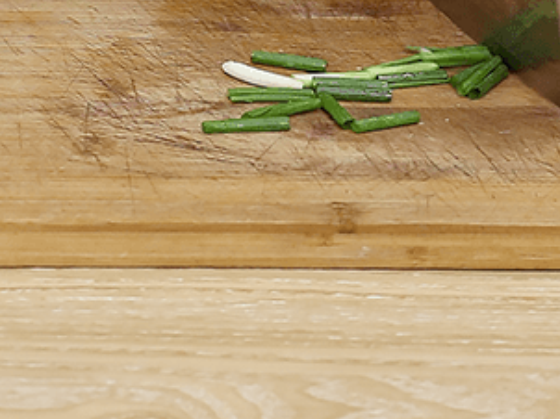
Prompt: I'm about to grab the green onion piece near (247, 125). How wide is it?
Response: 0.6 cm

Prompt: Can u tell how long the green onion piece near (247, 125) is
Response: 4.6 cm

Prompt: the depth at the green onion piece near (247, 125)?
Response: 109.6 cm

Prompt: What depth would a depth sensor at the camera report for the cutting board near (318, 190)?
Response: 105.4 cm

